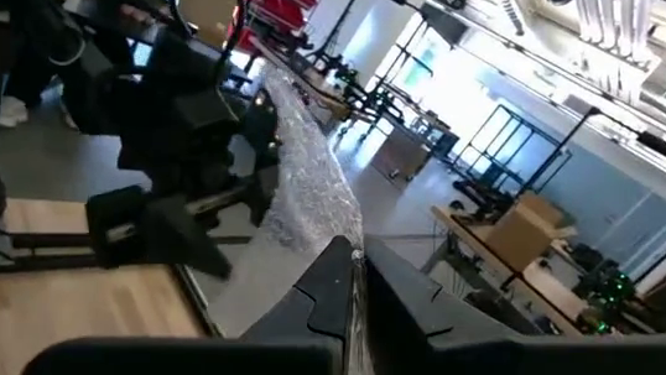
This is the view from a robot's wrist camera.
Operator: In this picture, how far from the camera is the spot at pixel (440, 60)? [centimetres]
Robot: 524.3 cm
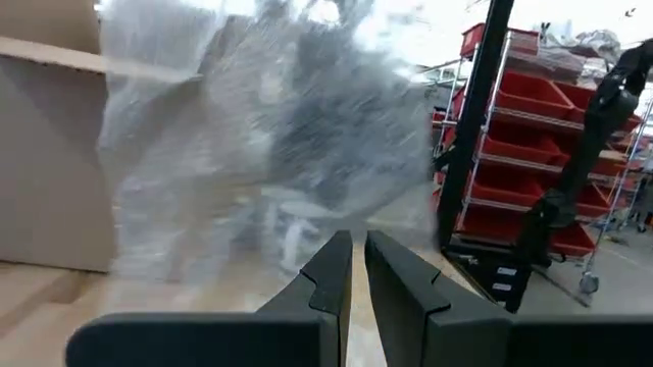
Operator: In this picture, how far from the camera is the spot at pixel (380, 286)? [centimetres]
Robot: 8.7 cm
